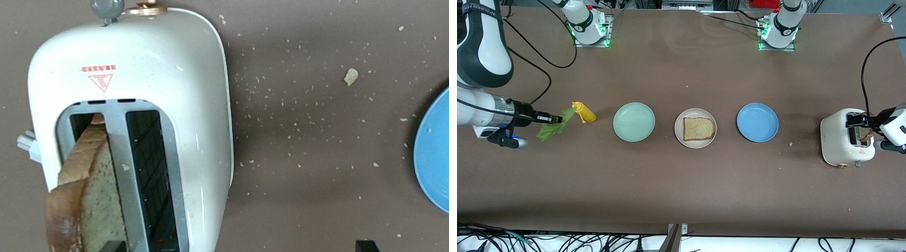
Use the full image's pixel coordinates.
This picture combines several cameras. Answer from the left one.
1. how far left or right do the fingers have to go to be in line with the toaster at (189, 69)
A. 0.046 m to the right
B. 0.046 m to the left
B.
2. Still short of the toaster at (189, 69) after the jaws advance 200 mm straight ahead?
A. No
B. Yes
A.
